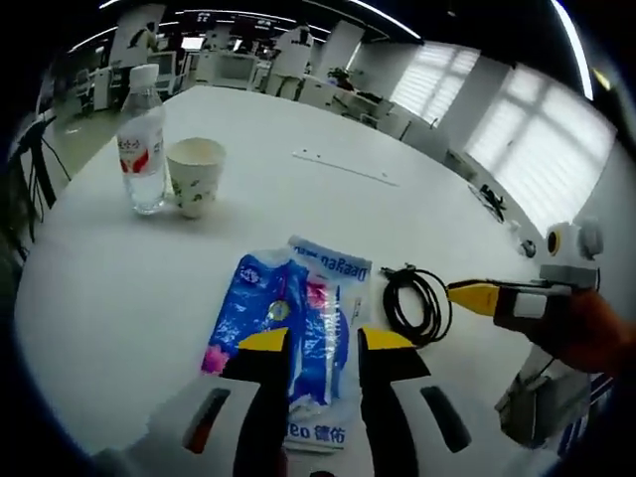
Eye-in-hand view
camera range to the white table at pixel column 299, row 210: 313 mm
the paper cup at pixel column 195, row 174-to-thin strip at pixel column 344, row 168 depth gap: 300 mm
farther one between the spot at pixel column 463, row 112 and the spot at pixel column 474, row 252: the spot at pixel column 463, row 112
